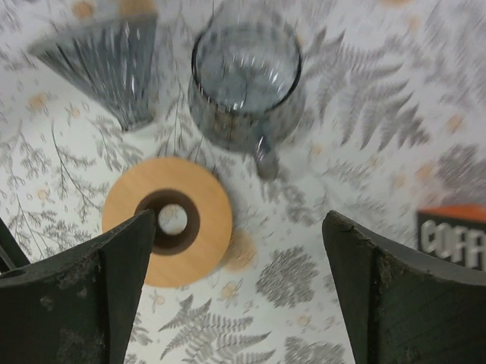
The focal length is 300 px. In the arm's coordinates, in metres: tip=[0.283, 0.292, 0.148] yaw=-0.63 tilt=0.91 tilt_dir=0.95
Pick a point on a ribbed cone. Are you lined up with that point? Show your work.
Ribbed cone: pixel (103, 57)
Where the gripper would land if it went straight down: (240, 204)
Offset right in the picture ≈ -0.105 m
Offset up in the picture ≈ 0.118 m
Picture right, in the arm's axes = (cos(yaw), sin(yaw)) = (cos(-0.63), sin(-0.63)) = (0.808, -0.589)
Picture up, in the arm's axes = (-sin(yaw), cos(yaw)) = (0.589, 0.808)
Move = offset right × picture right + offset up × picture up = -0.105 × (0.808, -0.589) + 0.118 × (0.589, 0.808) = (-0.015, 0.157) m
Goal = tip + move = (0.283, 0.292) + (-0.015, 0.157) = (0.268, 0.449) m
Length of the move = √((-0.015)² + 0.157²) = 0.158 m
Lined up (within 0.02 m)? 0.158 ≥ 0.02, so no
